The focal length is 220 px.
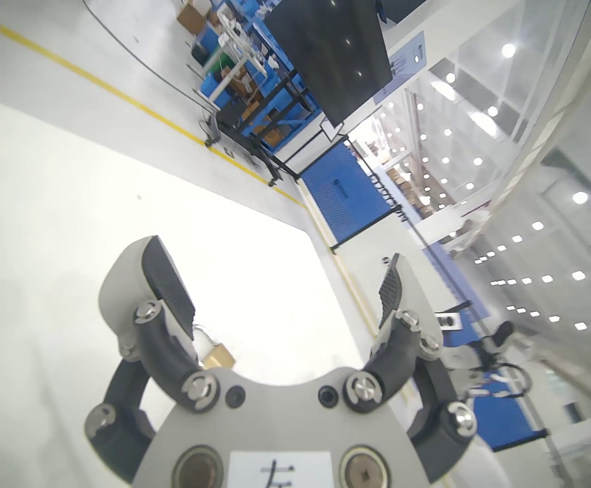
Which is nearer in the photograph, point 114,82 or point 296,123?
point 114,82

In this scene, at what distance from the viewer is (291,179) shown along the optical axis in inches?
145.83

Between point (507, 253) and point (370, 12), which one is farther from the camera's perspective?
point (507, 253)

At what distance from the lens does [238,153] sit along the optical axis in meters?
2.55

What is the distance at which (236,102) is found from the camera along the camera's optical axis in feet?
6.95

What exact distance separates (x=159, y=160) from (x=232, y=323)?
1535 millimetres

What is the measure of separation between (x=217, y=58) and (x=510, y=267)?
23.997ft

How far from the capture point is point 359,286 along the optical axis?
314.1 centimetres

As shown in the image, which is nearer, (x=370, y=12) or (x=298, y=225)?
(x=370, y=12)

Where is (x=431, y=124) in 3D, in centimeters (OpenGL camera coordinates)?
(333.4, 275.9, -490.6)

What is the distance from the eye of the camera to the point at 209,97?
271.4 cm

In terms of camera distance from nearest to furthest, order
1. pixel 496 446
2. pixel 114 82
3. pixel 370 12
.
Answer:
pixel 114 82, pixel 370 12, pixel 496 446

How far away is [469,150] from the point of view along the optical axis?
4.49 m

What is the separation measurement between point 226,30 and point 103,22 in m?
1.26

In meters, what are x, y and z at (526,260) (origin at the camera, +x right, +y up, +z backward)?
(5.414, -0.362, -4.623)

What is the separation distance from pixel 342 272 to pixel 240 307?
3.02 m

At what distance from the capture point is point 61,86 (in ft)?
3.55

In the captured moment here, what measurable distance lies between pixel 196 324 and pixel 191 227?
153 mm

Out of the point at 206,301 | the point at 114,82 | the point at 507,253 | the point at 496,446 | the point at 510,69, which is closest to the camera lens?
the point at 206,301

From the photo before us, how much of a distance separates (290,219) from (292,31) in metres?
1.79

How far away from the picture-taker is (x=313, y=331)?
0.49 metres

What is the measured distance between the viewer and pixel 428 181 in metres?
5.68

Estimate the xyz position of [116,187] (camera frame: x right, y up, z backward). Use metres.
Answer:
(-0.219, 0.072, -0.273)
